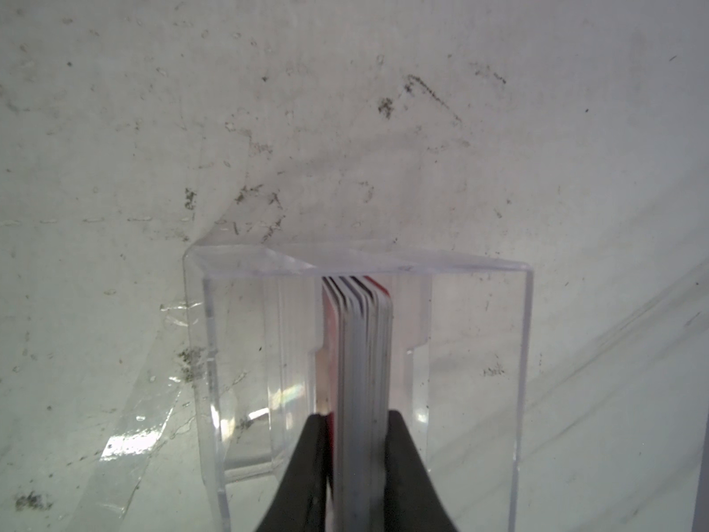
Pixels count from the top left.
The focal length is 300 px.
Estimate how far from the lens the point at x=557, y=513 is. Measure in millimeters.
208 millimeters

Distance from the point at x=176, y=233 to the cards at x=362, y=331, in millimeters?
98 millimeters

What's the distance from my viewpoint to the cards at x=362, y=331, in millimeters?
74 millimeters

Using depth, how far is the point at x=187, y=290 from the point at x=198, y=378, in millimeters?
39 millimeters

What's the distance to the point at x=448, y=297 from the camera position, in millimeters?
163 millimeters

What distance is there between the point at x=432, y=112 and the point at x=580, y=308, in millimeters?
145 millimeters

